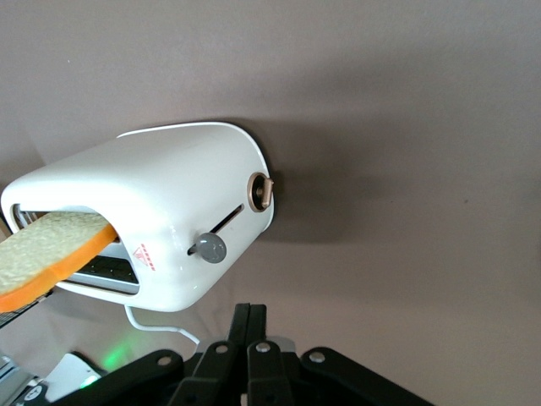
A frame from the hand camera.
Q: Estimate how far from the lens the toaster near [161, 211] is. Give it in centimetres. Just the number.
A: 22.6
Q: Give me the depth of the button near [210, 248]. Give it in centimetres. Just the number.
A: 23.0
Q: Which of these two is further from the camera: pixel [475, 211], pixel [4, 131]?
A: pixel [4, 131]
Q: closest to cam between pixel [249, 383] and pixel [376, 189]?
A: pixel [249, 383]
